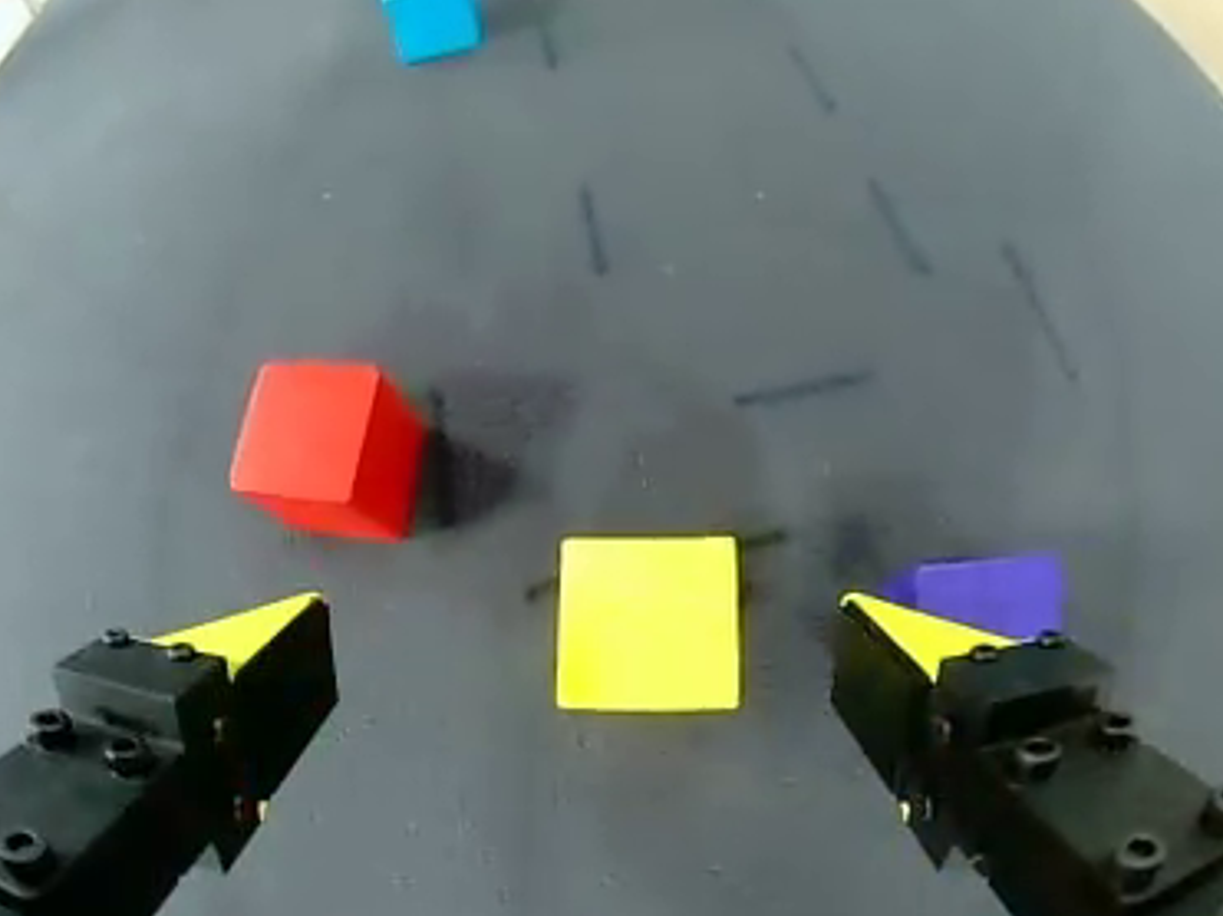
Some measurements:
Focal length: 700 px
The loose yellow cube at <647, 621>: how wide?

30 millimeters

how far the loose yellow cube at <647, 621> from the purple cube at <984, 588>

60 millimeters

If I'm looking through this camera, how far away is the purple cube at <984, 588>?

106 millimeters

